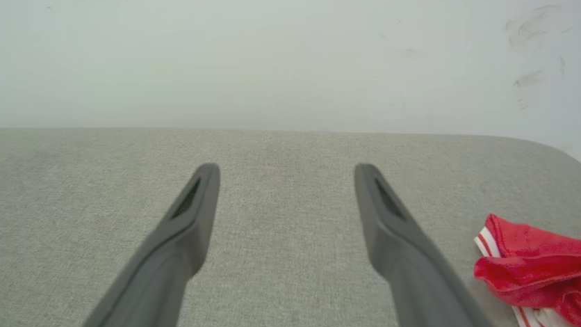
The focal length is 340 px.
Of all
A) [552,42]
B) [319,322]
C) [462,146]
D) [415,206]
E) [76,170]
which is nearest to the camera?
[319,322]

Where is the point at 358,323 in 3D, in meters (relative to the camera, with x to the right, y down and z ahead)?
(0.048, 0.112, 0.241)

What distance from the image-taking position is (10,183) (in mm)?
386

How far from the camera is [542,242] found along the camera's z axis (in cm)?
28.1

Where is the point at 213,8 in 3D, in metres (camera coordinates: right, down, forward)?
(-0.134, -0.267, 0.573)

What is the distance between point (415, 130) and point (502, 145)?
206 mm

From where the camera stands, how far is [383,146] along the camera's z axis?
0.45m

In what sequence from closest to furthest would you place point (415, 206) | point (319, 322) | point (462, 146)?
point (319, 322)
point (415, 206)
point (462, 146)

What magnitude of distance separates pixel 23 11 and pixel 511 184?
2.757ft

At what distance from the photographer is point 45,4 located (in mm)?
593

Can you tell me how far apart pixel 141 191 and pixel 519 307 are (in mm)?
355

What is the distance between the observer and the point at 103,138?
486 mm

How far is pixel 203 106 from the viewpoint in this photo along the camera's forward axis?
2.209 ft

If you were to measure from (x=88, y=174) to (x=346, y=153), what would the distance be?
0.31 m

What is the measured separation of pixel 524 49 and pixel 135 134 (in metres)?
0.64

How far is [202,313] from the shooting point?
0.807ft

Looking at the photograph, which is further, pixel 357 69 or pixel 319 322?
pixel 357 69

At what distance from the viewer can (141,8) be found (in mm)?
583

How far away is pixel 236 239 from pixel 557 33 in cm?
61.0

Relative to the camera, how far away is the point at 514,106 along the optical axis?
24.27 inches

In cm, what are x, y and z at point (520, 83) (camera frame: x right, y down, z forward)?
(40.5, -14.1, 59.4)

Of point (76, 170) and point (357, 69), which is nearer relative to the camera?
point (76, 170)

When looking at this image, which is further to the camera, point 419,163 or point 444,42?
point 444,42
